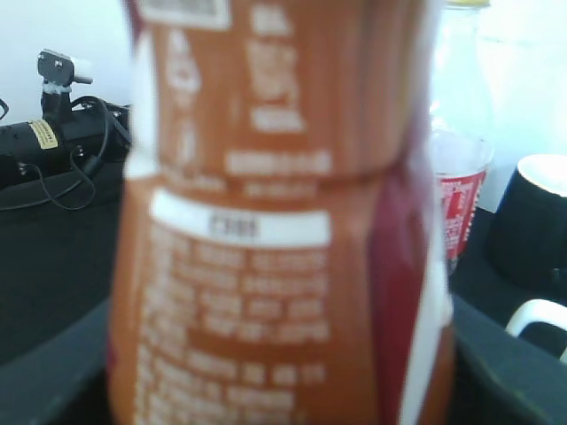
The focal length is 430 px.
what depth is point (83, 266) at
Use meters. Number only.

0.451

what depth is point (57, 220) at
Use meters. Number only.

0.529

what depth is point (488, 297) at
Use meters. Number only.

0.399

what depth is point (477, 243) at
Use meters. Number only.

0.470

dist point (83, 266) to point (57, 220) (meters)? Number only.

0.112

